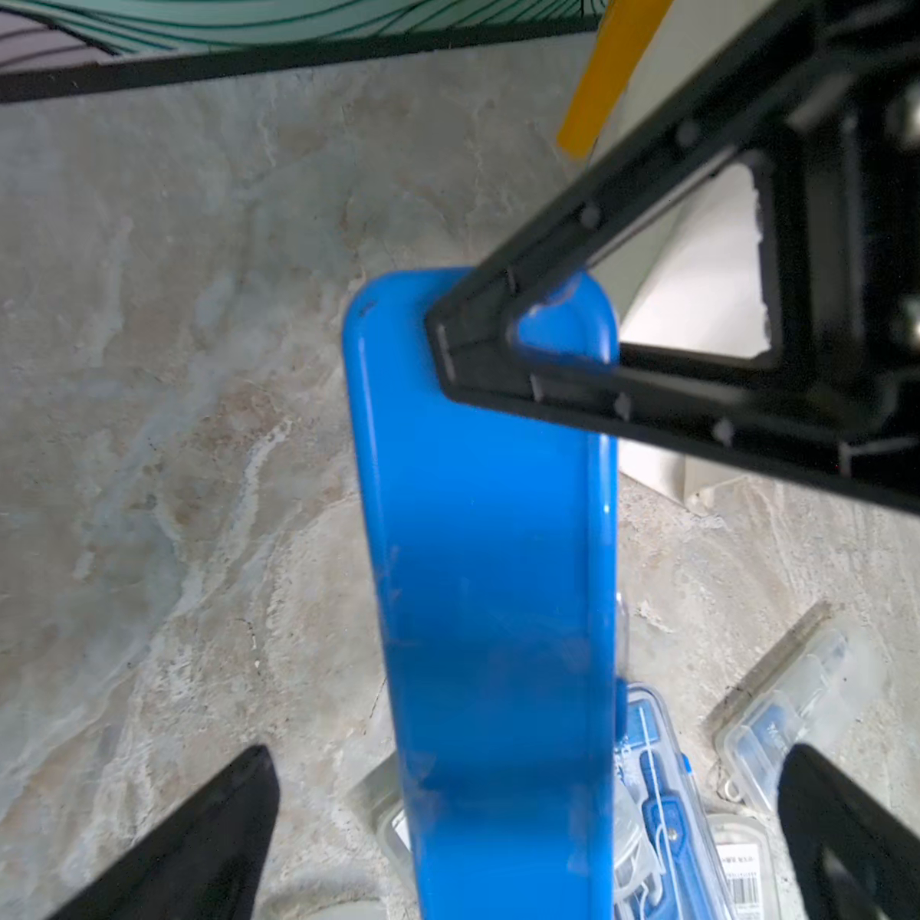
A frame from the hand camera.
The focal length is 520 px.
Do you know how far the fingertips are from the case?
36 mm
